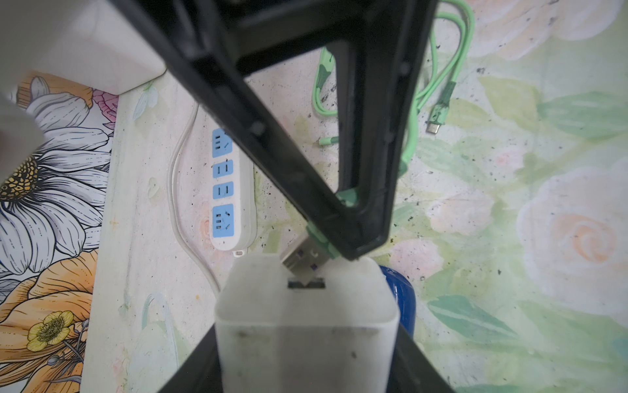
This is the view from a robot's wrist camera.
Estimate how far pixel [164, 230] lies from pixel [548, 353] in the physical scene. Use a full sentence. The 3D distance between pixel [548, 353] and pixel [164, 230] comes to 18 in.
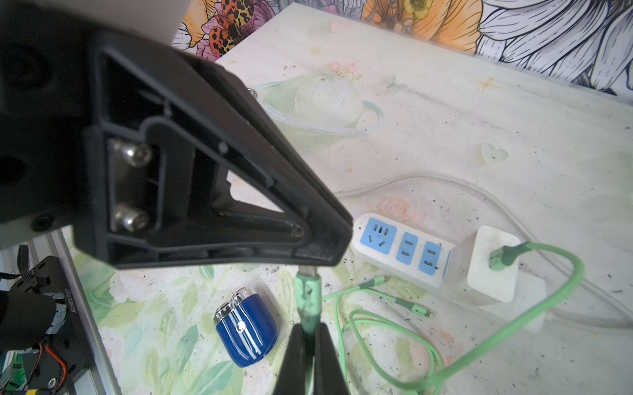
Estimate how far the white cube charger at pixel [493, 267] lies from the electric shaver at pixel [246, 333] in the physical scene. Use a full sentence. The 3D distance between the electric shaver at pixel [246, 333] and the white cube charger at pixel [493, 267] comes to 9 in.
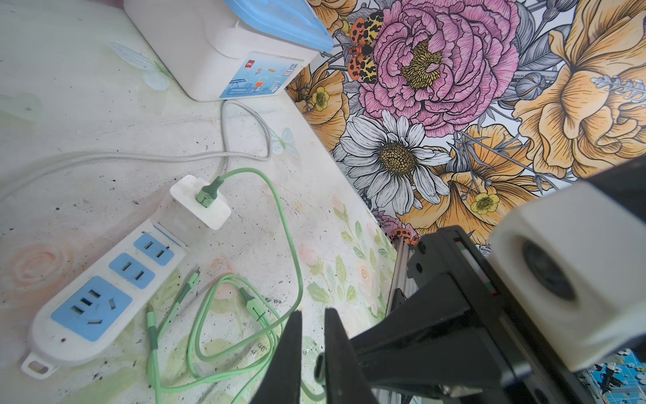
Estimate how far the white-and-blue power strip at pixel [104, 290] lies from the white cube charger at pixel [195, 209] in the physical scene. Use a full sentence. The 3D distance between the white cube charger at pixel [195, 209] and the white-and-blue power strip at pixel [104, 290] comes to 4 in.
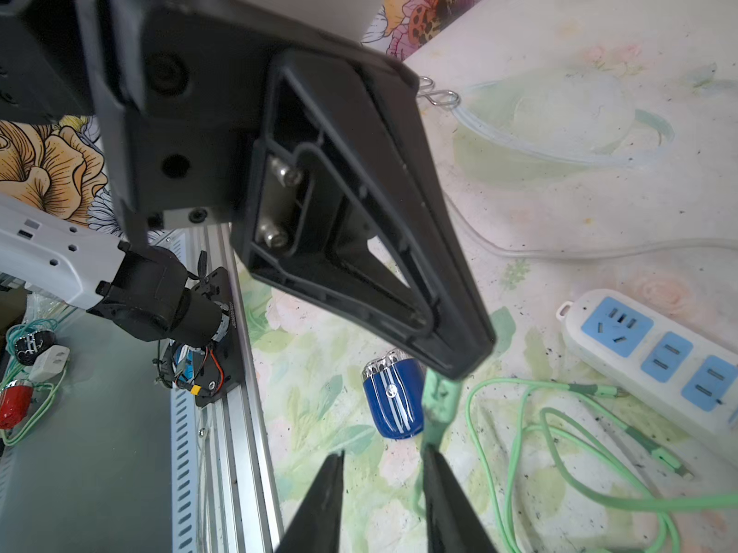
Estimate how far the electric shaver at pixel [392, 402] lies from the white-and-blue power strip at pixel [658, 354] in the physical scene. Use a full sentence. The 3D distance between the white-and-blue power strip at pixel [658, 354] and the electric shaver at pixel [392, 402] comes to 8 in.
